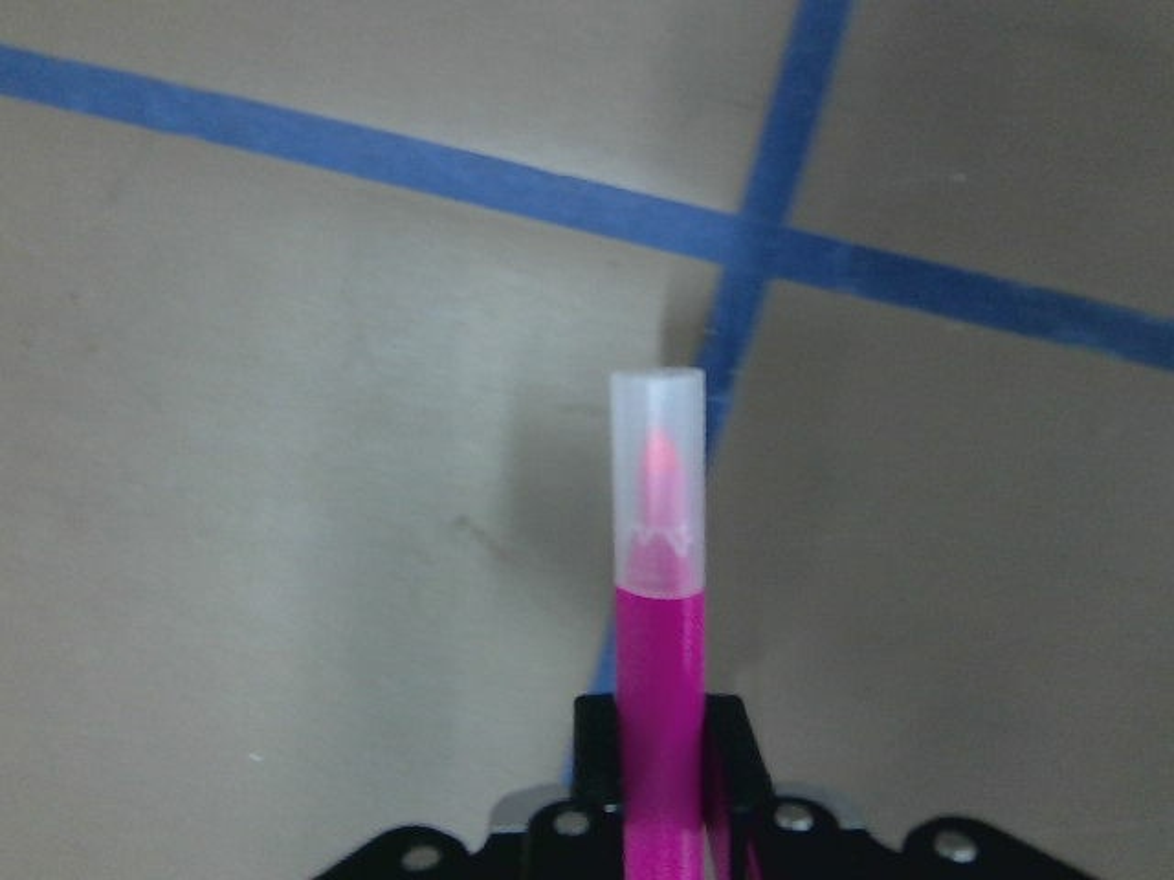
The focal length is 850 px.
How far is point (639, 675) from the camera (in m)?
0.138
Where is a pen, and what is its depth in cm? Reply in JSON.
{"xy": [657, 404], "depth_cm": 13.5}
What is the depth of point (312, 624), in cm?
19.6
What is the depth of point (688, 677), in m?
0.138
